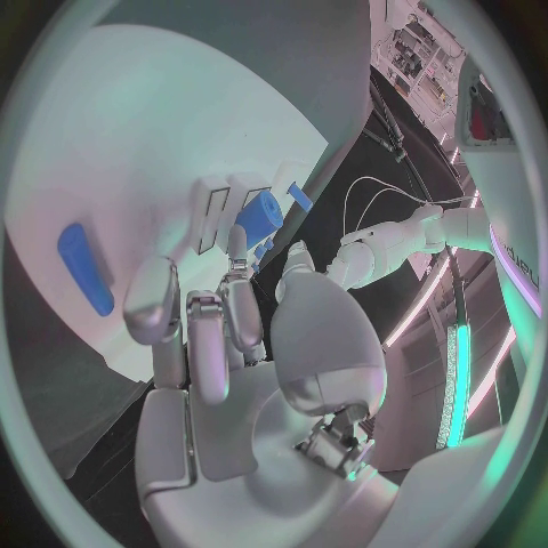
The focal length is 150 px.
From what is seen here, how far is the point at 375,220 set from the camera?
1.998 ft

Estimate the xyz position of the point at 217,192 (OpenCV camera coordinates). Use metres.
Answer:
(-0.034, -0.044, 0.095)

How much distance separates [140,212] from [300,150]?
0.192 m

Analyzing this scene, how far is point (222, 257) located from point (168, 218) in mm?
112

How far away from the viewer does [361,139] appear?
19.90 inches

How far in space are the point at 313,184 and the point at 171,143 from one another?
39.5 cm

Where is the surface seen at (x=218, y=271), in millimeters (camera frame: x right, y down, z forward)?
(-73, -3, 218)

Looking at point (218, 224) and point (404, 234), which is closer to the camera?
point (218, 224)

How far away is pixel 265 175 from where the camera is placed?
0.153 meters

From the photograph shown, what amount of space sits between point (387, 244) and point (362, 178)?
421mm

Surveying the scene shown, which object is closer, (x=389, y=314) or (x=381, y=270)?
(x=381, y=270)

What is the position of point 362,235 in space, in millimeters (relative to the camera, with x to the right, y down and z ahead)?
(223, -72, 322)

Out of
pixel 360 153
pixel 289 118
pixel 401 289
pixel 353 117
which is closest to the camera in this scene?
pixel 289 118

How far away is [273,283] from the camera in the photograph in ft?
3.628

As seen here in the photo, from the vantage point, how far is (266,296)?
1.133 m

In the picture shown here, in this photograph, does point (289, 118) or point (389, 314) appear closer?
point (289, 118)

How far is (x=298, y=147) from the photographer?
16.9cm

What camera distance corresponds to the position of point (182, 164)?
70 millimetres

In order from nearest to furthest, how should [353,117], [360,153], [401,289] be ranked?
[353,117]
[360,153]
[401,289]

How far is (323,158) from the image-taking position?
29.4 centimetres

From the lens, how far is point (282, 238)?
57.7 cm

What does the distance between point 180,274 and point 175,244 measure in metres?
0.038

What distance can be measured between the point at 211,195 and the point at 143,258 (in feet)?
0.191
